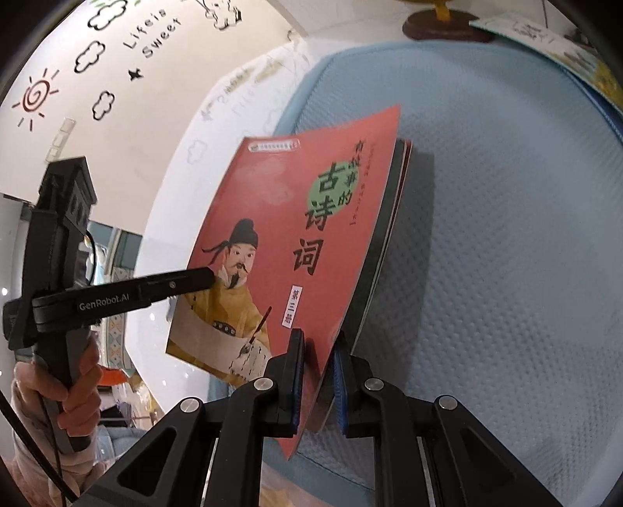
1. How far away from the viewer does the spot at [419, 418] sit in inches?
2.5 in.
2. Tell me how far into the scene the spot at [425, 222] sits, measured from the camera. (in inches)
5.7 in.
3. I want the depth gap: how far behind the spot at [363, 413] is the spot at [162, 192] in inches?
14.5 in.
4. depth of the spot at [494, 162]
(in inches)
4.8 in.
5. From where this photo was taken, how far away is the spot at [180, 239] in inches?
12.8 in.
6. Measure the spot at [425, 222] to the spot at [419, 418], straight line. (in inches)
4.8 in.
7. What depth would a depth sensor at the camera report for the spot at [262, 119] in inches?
10.9 in.
